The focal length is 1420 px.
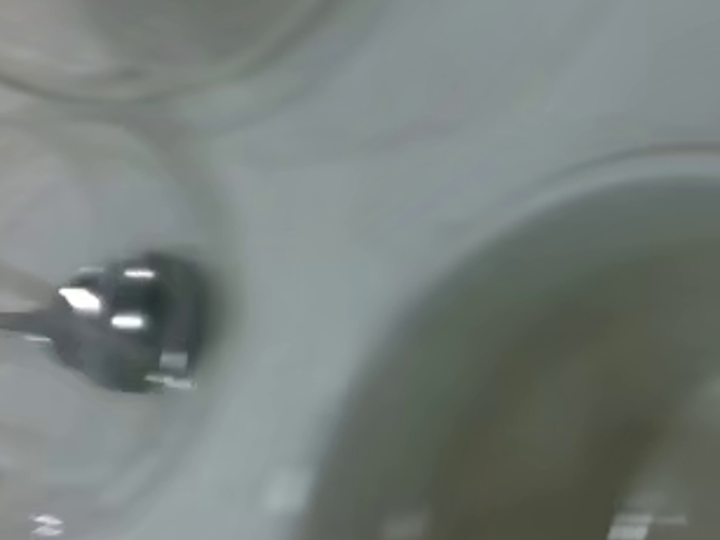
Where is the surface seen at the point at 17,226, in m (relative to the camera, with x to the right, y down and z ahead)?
(-0.066, -0.008, 0.288)

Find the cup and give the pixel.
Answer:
[521,517]

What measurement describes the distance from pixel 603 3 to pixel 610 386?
6.5 cm

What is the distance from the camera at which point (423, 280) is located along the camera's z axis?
23.3 cm

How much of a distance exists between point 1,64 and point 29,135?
0.02 m

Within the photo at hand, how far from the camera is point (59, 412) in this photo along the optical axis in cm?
27.4

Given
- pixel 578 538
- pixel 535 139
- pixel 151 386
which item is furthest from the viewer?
pixel 151 386

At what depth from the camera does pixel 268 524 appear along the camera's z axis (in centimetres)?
24.3

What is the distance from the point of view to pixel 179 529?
0.831 feet

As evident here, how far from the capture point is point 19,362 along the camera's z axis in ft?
0.92

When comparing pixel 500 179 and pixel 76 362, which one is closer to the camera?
pixel 500 179

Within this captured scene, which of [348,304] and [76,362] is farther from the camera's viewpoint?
[76,362]

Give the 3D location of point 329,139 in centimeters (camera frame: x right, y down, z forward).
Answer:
(-0.5, -2.2, 25.0)

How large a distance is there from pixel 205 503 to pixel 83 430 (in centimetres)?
3.2

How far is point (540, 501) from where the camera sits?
0.20 m

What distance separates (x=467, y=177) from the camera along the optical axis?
0.763 feet

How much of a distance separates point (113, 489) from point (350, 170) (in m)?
0.07

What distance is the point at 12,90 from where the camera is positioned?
29.5 cm
